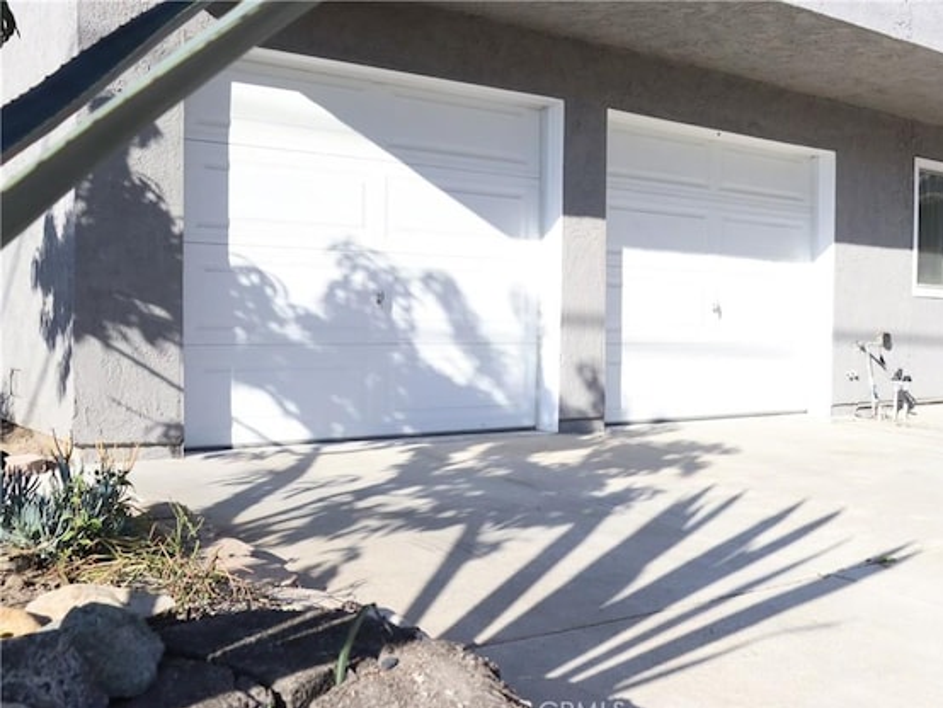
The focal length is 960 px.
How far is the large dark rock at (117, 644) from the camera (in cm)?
203.3
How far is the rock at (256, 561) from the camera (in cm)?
351.4
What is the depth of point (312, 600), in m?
3.03
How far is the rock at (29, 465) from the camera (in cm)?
502.1
